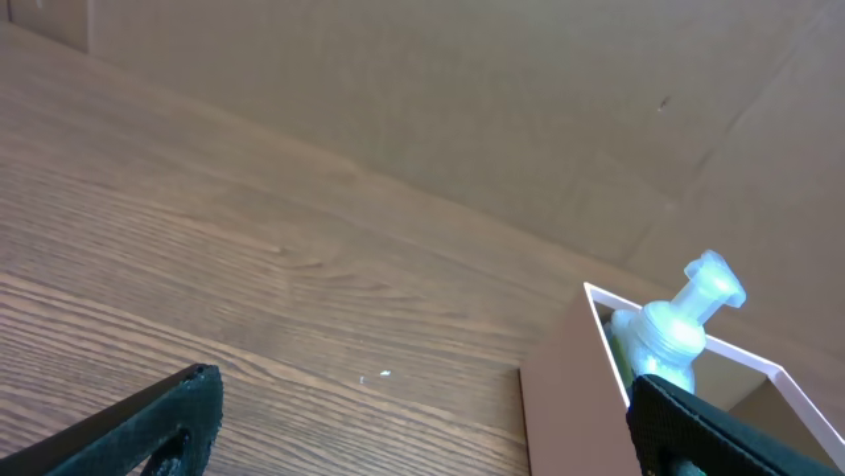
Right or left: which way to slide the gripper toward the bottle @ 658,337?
right
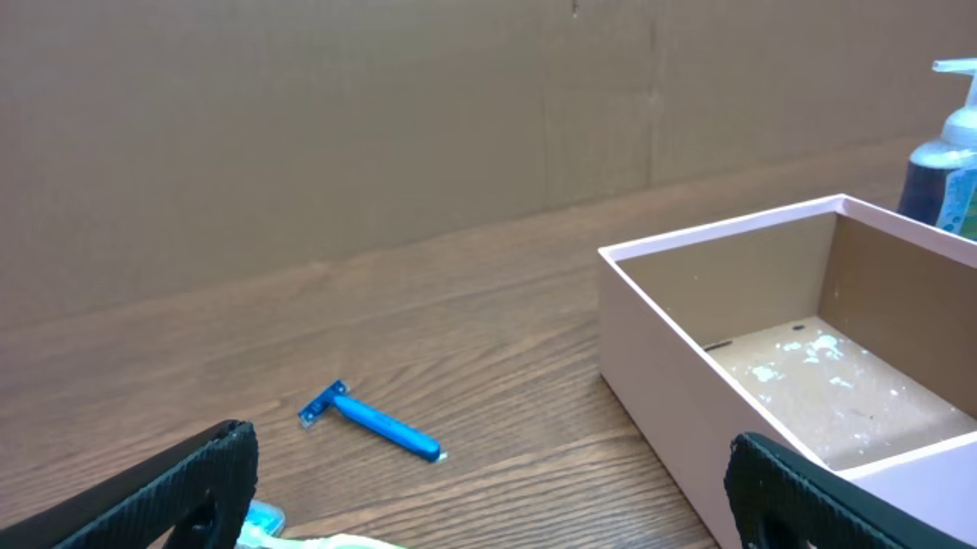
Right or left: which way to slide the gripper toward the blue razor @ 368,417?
left
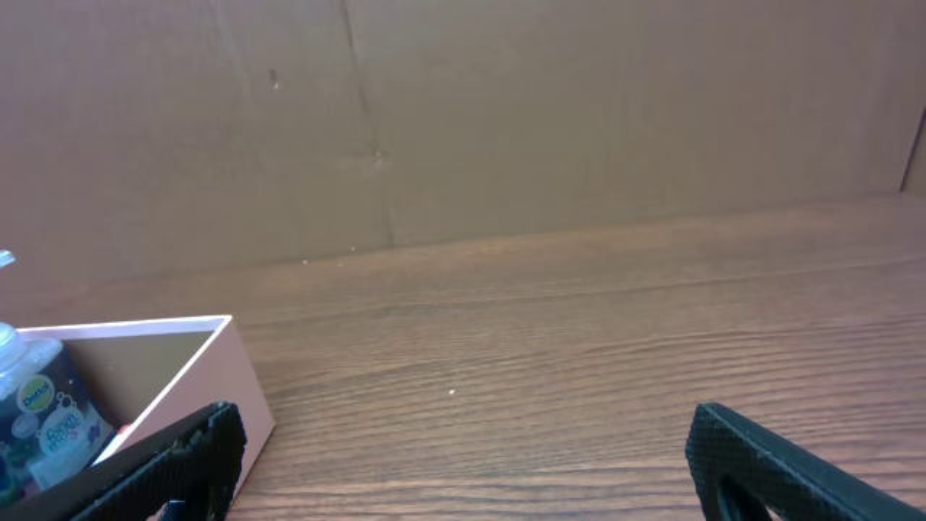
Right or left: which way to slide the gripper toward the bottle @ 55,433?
left
